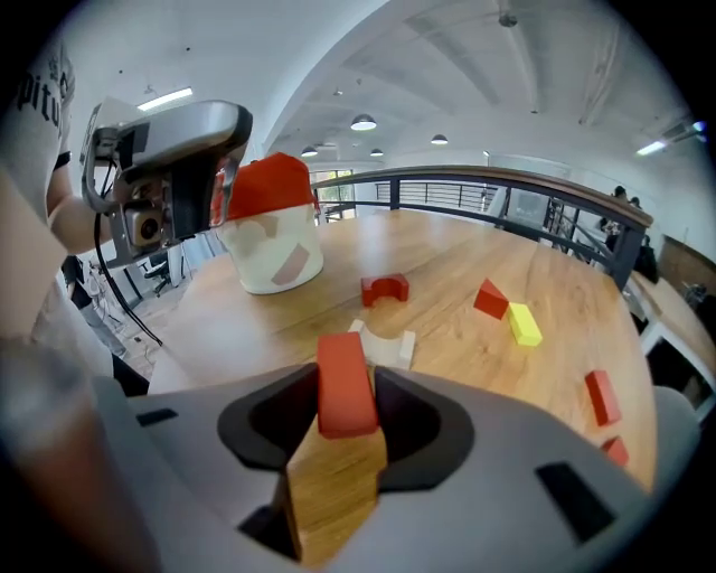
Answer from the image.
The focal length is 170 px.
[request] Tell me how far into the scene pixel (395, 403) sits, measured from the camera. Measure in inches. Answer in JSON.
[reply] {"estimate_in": 2.8}
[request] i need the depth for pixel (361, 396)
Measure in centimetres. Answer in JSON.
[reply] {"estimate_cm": 8.3}
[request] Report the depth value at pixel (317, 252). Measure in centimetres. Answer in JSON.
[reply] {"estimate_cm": 31.3}
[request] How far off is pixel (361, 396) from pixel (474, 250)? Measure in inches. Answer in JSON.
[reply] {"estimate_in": 16.9}
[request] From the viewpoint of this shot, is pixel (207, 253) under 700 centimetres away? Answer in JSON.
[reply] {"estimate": true}
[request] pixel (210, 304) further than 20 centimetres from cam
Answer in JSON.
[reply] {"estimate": true}
